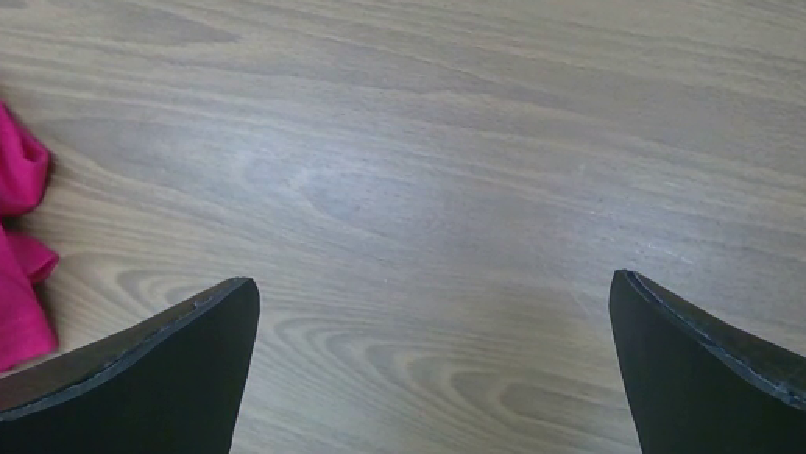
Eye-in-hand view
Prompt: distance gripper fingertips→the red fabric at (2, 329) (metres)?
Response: 0.257m

